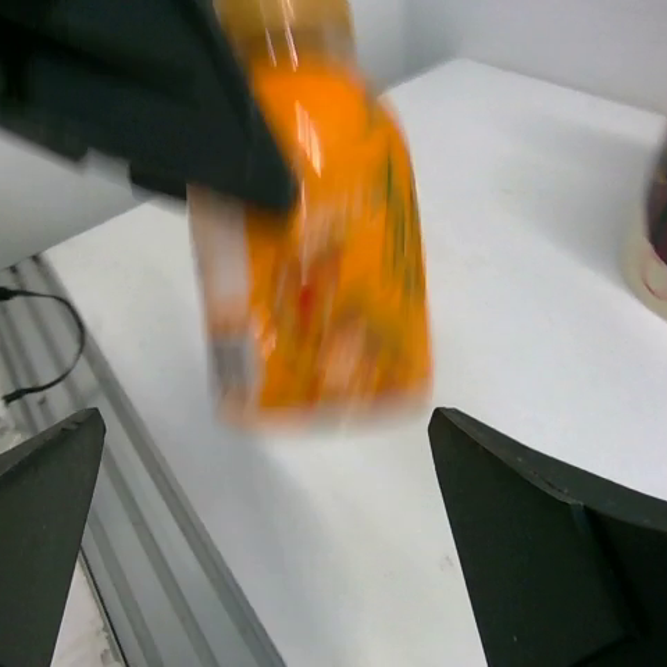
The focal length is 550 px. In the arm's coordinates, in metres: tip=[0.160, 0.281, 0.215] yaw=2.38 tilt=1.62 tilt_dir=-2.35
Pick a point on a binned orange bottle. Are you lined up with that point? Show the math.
Binned orange bottle: at (316, 295)
Spot straight below the gripper: (343, 659)
Offset right in the picture ≈ 0.019 m (as if seen from straight overhead; perspective puts the point's pixel left of the landing spot)
Offset up in the picture ≈ 0.018 m
Picture right, in the arm's axes = (cos(yaw), sin(yaw)) = (cos(2.38), sin(2.38)) = (-0.724, 0.690)
Picture up, in the arm's axes = (-sin(yaw), cos(yaw)) = (-0.690, -0.724)
Move = offset right × picture right + offset up × picture up = 0.019 × (-0.724, 0.690) + 0.018 × (-0.690, -0.724) = (-0.026, 0.000) m
Goal = tip + move = (0.160, 0.281) + (-0.026, 0.000) = (0.134, 0.281) m
Length of the move = √((-0.026)² + 0.000²) = 0.026 m
Lined up (within 0.02 m)? 0.026 ≥ 0.02, so no
